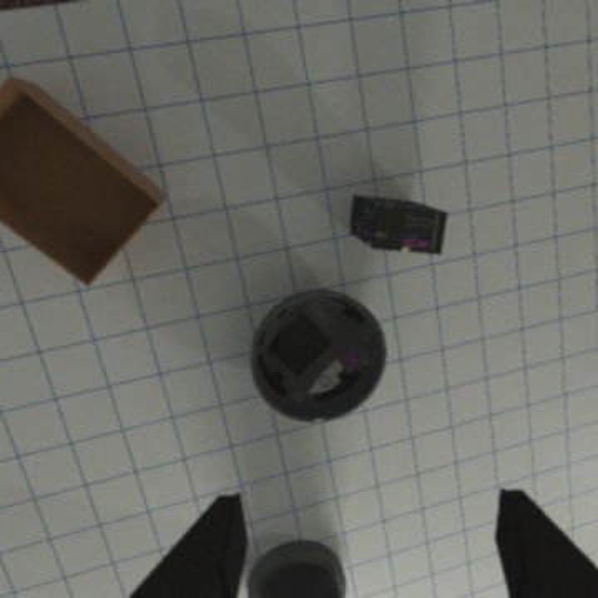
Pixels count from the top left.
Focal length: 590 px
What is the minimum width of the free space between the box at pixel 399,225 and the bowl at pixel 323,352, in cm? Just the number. 4
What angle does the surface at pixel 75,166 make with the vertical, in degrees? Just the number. 90
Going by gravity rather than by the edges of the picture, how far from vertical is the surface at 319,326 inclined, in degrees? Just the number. 90
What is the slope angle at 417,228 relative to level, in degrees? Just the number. 0
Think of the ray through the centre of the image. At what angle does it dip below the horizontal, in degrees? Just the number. 72
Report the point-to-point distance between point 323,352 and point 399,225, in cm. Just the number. 14
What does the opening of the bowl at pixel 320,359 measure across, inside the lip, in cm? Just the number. 10
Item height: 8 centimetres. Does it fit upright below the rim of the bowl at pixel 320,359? nope
